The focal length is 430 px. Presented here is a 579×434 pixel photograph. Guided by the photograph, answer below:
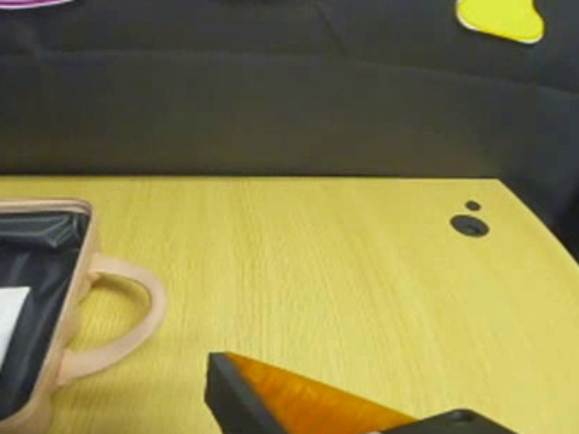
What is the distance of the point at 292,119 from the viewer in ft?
1.784

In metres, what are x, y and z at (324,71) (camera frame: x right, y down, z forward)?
(0.061, -0.198, 0.502)

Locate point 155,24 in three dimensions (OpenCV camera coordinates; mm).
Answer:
(-121, -235, 399)

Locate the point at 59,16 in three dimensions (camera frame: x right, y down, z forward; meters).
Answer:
(-0.214, -0.247, 0.354)

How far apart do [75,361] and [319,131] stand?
44.0 centimetres

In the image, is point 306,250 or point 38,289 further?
point 306,250

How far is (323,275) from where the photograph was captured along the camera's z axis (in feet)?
1.543

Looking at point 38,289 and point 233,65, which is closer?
point 38,289

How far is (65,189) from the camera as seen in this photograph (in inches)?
19.93

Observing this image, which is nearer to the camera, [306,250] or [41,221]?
[41,221]

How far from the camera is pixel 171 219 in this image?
1.642 ft

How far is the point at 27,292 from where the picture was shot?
342 mm

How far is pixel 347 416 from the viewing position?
107 mm

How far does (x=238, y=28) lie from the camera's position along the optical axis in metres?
0.432

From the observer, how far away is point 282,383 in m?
0.128

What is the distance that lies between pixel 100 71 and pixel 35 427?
413 millimetres

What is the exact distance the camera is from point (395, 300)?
1.512 feet

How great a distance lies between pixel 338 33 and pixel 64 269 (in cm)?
44.0

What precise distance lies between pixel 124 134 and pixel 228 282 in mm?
248

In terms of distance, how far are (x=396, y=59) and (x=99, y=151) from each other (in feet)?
1.417

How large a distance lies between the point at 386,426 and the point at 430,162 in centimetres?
63.3
